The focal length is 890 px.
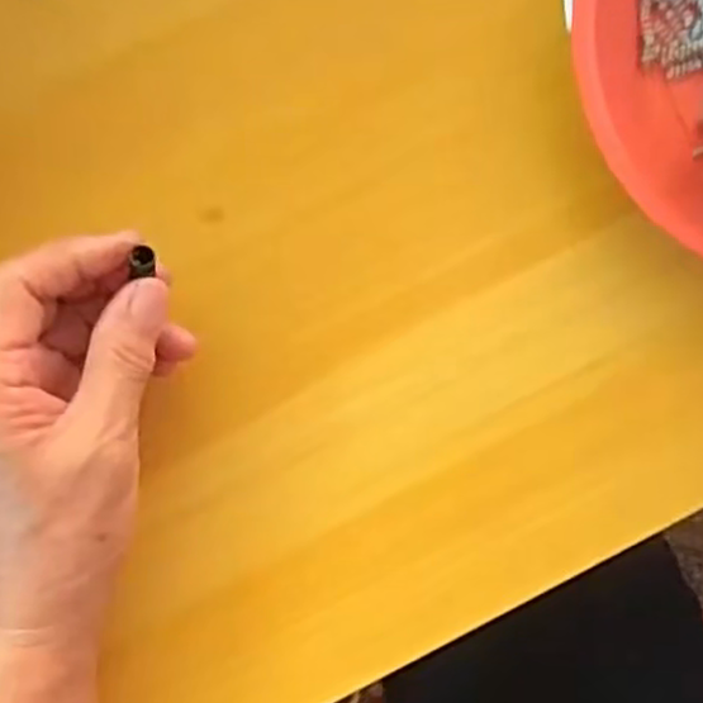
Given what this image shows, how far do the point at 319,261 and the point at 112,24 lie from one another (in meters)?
0.131

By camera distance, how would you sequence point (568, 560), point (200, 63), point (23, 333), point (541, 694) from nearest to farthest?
point (23, 333) < point (568, 560) < point (200, 63) < point (541, 694)

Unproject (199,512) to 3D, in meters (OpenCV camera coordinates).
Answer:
(-0.060, 0.065, 0.344)

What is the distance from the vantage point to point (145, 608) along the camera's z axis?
1.103 ft

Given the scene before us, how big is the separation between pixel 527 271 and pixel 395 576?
0.136 m

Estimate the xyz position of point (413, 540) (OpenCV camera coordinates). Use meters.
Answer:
(0.025, 0.078, 0.354)

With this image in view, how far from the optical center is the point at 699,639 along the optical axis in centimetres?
47.2

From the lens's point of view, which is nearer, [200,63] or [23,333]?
[23,333]

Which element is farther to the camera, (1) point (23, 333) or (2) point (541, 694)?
(2) point (541, 694)

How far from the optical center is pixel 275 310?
366mm

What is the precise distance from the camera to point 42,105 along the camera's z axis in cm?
37.7

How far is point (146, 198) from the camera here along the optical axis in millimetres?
373

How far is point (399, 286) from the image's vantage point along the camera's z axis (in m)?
0.373

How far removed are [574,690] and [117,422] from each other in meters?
0.317

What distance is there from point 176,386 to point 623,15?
231mm

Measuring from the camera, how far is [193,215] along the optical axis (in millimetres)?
373

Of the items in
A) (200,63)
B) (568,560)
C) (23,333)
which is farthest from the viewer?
(200,63)

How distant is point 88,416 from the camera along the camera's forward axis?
298 mm

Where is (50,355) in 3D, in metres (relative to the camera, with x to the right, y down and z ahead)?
(-0.107, 0.003, 0.319)

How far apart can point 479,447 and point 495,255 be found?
0.265ft

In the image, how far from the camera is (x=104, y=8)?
0.387m

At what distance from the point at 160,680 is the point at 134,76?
0.246 m
